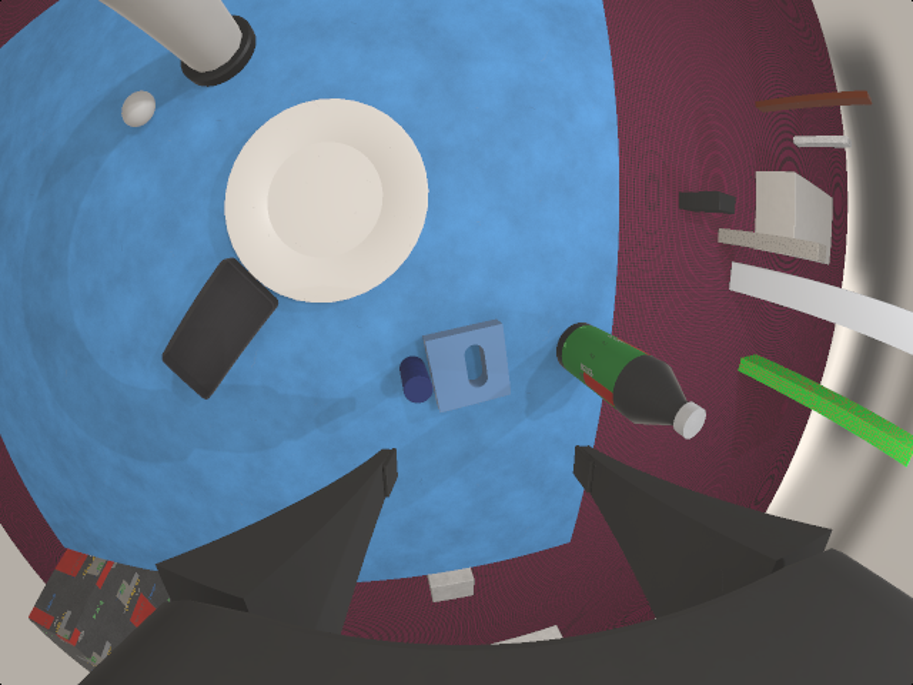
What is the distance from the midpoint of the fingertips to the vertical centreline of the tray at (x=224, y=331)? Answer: 23.1 cm
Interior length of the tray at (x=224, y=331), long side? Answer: 15.0 cm
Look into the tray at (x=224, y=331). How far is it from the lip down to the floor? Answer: 1.6 cm
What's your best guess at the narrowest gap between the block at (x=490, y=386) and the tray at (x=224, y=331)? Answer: 16.4 cm
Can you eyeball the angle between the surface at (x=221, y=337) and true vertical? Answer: 90°
